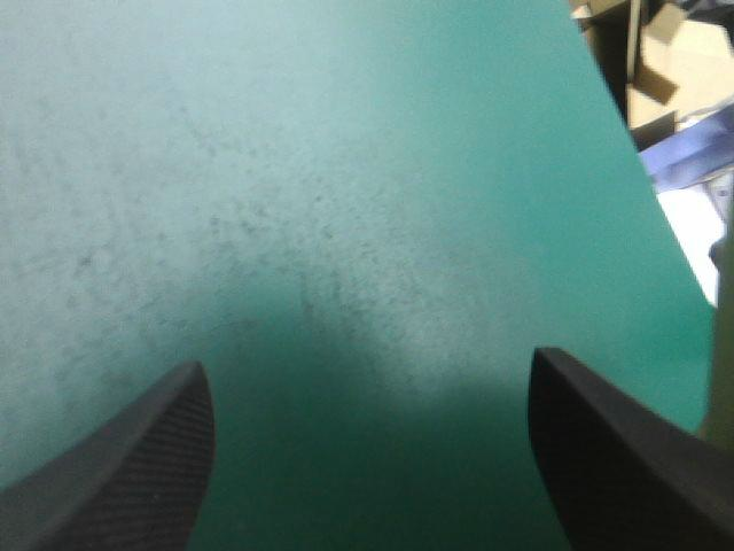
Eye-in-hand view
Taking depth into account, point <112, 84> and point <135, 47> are 1 in apart.
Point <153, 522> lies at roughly 4 in from the camera.
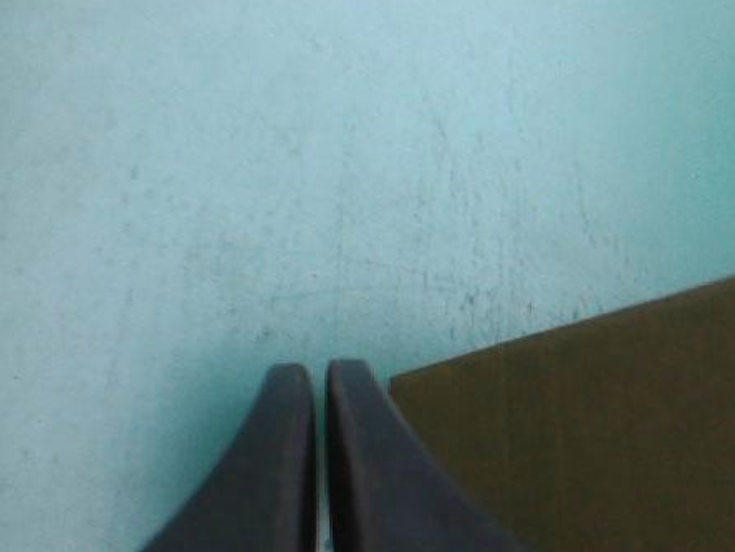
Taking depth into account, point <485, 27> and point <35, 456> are 11 in apart.
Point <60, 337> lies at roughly 11 in from the camera.
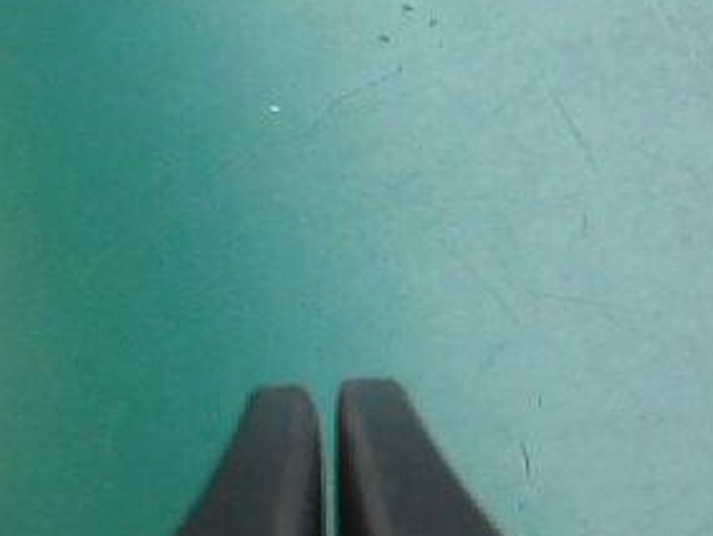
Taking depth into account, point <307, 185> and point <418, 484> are 11 in apart.
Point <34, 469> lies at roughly 14 in from the camera.
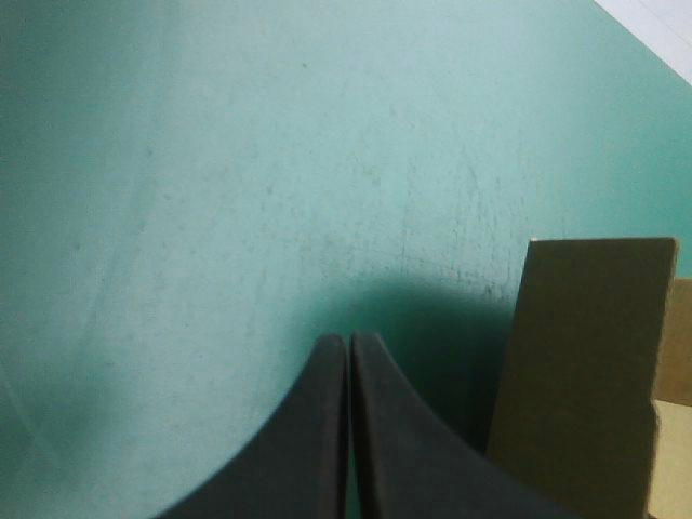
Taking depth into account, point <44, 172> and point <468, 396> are 10 in apart.
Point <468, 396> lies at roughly 13 in from the camera.
